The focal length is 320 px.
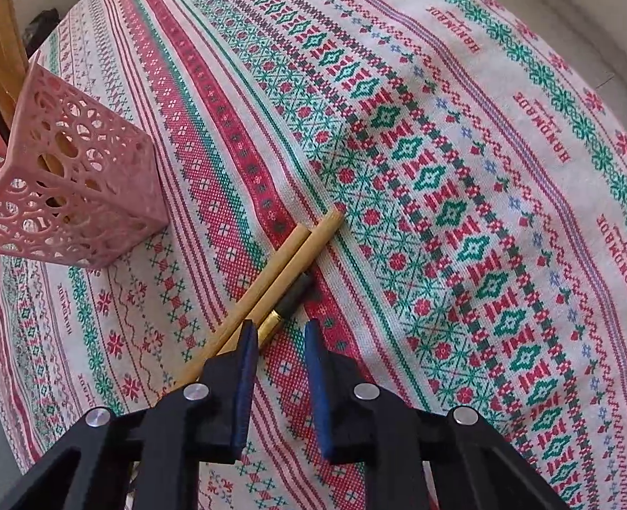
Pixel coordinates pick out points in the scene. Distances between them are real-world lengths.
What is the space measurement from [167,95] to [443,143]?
173 millimetres

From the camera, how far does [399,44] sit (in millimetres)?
139

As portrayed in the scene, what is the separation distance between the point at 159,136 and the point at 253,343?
0.149 meters

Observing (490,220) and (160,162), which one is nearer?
(490,220)

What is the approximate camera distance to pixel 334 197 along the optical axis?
0.139 metres

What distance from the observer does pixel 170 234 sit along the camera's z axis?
0.162 m

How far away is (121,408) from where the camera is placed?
15.5cm

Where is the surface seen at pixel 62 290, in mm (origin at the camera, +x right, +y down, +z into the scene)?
(-182, 27, 182)

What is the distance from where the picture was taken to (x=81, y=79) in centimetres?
21.7

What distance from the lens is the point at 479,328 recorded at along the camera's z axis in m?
0.116

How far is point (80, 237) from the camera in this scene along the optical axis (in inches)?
4.91

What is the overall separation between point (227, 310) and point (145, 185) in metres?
0.080

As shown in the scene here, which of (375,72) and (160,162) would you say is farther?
(160,162)

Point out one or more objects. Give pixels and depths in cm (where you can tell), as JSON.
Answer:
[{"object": "gold band", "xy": [269, 329]}, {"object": "pink holder", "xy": [67, 188], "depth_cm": 9.5}]

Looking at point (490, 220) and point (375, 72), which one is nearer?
point (490, 220)

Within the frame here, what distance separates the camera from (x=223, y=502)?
131 mm

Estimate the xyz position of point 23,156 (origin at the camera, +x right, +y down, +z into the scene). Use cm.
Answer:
(-9.9, -3.5, 7.3)

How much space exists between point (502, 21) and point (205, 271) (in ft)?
0.720
